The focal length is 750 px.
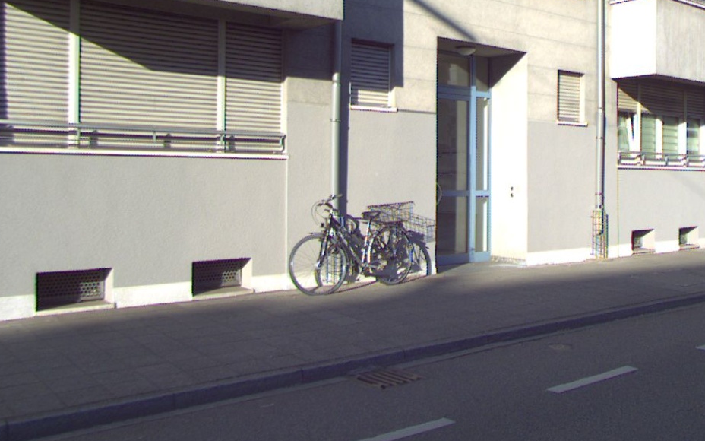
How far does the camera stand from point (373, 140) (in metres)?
9.59

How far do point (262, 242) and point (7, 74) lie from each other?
10.1 ft

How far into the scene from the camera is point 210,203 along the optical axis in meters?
8.39

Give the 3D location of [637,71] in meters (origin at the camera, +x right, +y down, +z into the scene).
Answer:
(4.72, -2.37, 12.02)

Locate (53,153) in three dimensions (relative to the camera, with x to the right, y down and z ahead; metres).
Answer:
(-2.84, -0.62, 7.45)

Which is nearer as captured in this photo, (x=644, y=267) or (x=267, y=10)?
(x=267, y=10)

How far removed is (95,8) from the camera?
7657 mm

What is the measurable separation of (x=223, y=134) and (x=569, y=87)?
240 inches

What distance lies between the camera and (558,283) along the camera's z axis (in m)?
9.43

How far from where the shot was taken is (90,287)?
7.99 m

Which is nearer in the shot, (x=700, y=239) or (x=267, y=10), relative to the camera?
(x=267, y=10)

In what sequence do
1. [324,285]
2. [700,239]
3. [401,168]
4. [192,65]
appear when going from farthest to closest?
1. [700,239]
2. [401,168]
3. [324,285]
4. [192,65]

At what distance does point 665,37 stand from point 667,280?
13.7 ft

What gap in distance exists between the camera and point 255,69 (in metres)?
8.73

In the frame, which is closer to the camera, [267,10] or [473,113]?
[267,10]

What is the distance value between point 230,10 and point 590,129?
6.52 m

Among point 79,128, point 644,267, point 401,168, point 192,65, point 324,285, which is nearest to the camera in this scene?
point 79,128

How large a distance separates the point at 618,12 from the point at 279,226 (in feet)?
23.5

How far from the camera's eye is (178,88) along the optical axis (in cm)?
822

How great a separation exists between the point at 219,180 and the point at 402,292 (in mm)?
2387

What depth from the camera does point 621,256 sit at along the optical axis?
1218cm

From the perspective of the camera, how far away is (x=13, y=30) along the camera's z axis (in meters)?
7.29

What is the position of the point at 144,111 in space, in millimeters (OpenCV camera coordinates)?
(-2151, -1101, 8033)
